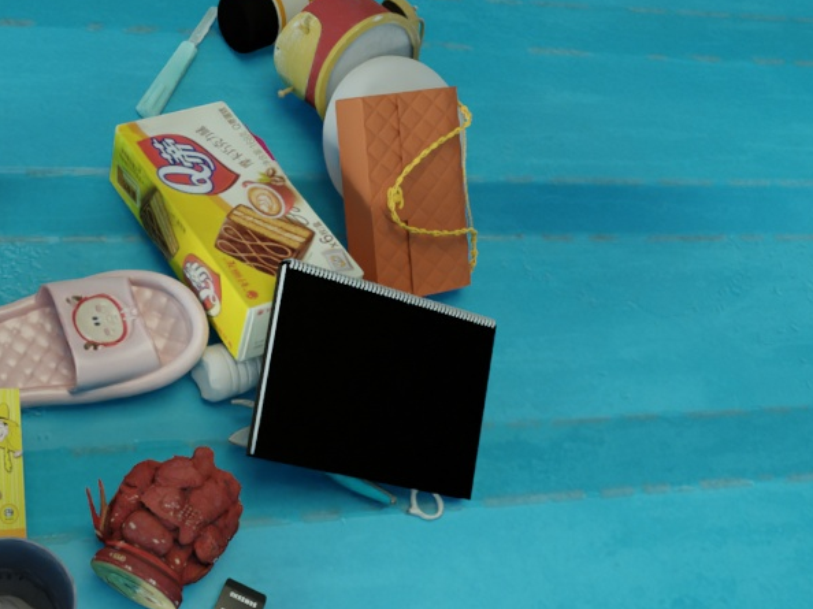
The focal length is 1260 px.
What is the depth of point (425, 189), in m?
1.042
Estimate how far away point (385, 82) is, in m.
1.097
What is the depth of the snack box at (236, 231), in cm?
102.8
